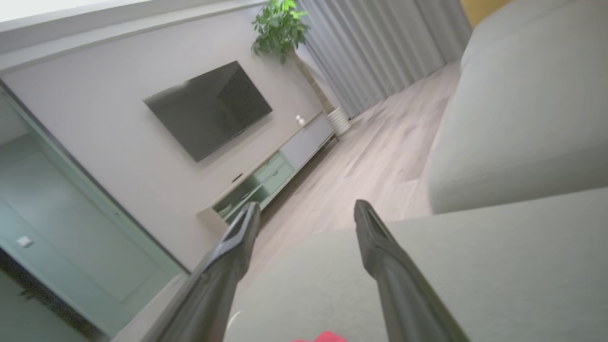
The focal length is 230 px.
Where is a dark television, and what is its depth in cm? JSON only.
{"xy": [207, 108], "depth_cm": 243.8}
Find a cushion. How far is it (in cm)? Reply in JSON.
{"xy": [520, 151], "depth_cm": 44.6}
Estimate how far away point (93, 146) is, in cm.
181.8
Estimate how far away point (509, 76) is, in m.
0.68
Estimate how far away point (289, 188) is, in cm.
291.0
